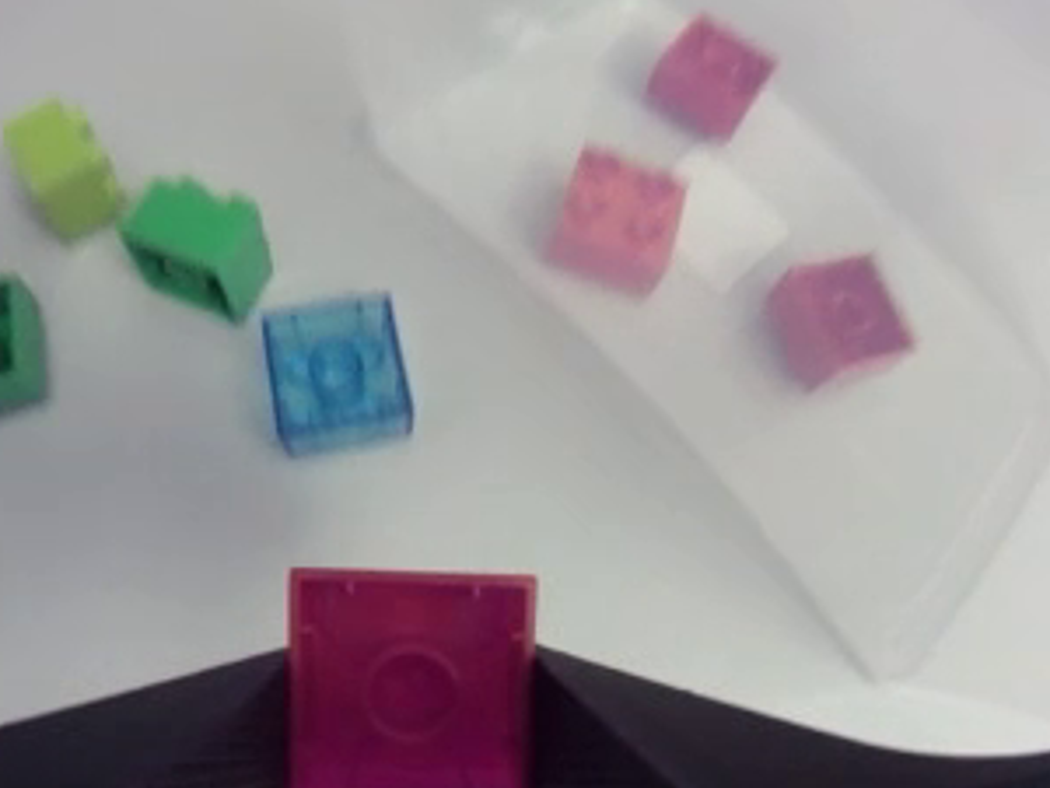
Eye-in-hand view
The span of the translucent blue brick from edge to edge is 0.030 metres.
